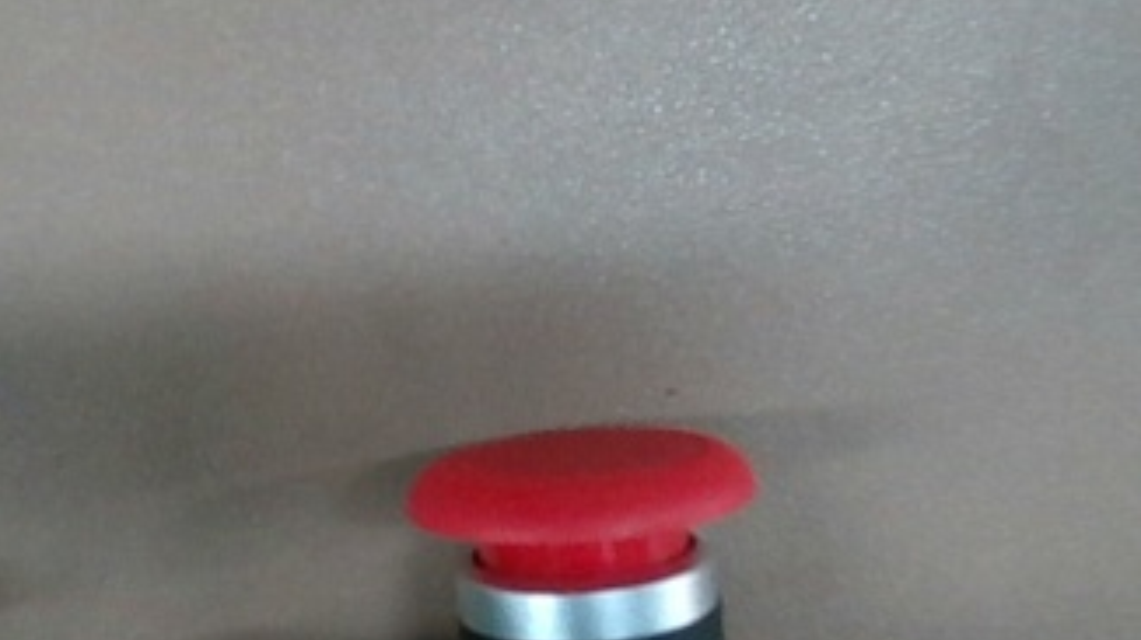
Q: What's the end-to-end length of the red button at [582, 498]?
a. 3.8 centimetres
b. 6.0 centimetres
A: a
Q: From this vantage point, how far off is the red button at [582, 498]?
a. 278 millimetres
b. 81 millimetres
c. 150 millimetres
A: c
